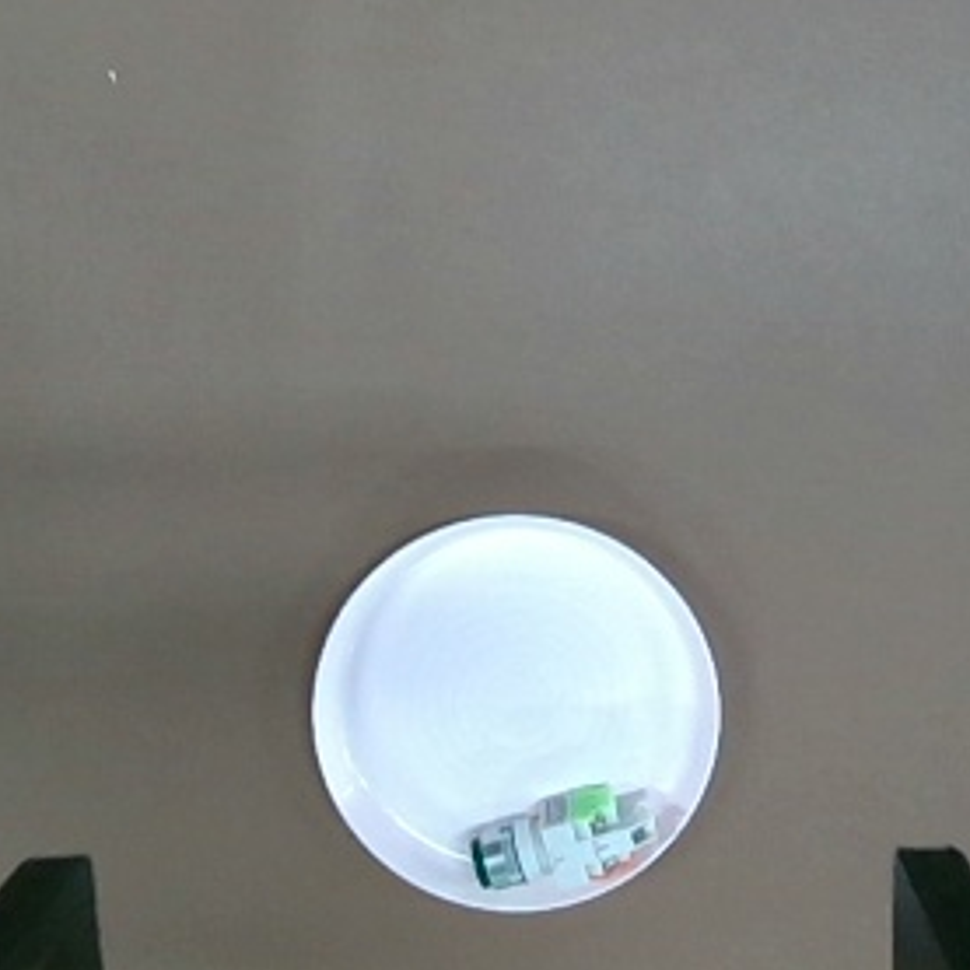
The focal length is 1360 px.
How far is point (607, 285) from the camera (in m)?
0.615
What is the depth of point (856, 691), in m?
0.630
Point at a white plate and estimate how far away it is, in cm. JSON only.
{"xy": [513, 663], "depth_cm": 62.5}
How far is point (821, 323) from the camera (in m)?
0.617
